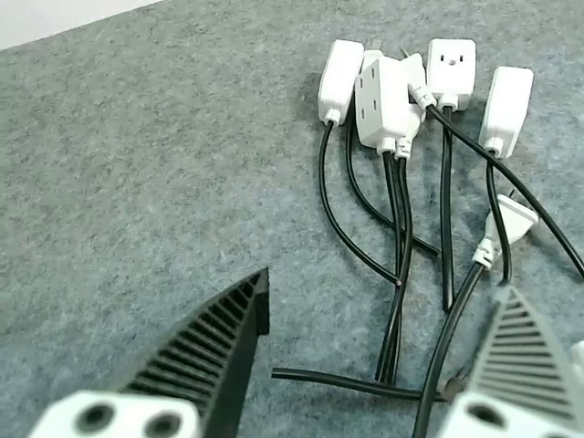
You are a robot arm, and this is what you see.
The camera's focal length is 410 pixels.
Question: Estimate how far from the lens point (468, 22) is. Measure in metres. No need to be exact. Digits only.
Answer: 0.31

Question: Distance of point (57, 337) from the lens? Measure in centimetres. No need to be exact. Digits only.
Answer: 23

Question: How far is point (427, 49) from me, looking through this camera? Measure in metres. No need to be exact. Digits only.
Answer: 0.30

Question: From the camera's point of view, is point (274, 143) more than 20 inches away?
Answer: No

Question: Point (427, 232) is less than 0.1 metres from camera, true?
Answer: No

